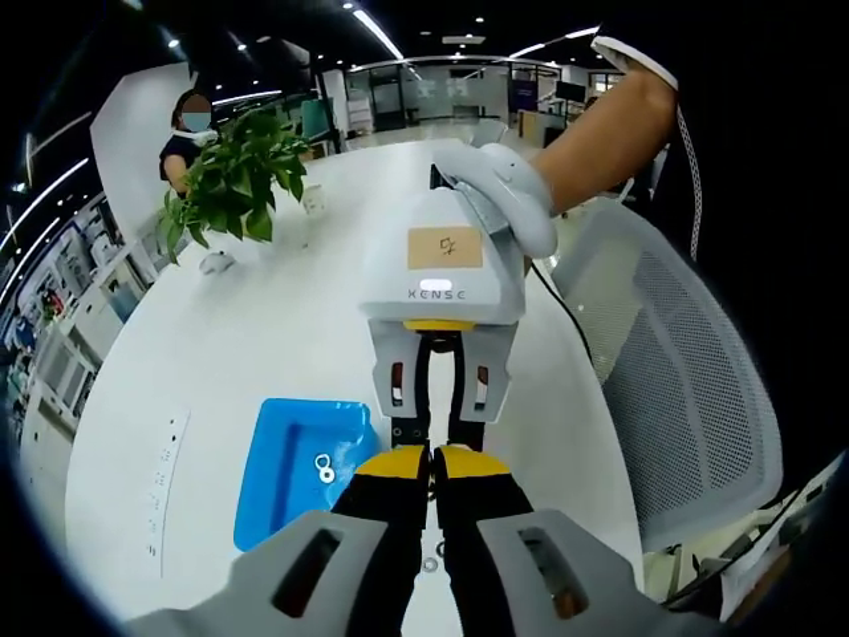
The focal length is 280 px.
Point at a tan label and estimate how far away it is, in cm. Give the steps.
Pixel: (431, 246)
Edges: (409, 248), (482, 248)
Size in pixels = 482 − 409 = 73 px
True size ≈ 2.5 cm
Depth = focal length × true size / size in pixels = 280 × 2.5 / 73 = 9.6 cm
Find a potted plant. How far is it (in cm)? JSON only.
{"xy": [255, 151], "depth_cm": 40.7}
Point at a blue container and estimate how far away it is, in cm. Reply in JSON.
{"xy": [284, 487], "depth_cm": 22.8}
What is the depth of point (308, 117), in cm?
124.0
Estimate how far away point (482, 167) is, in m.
0.091
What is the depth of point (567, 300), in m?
0.407
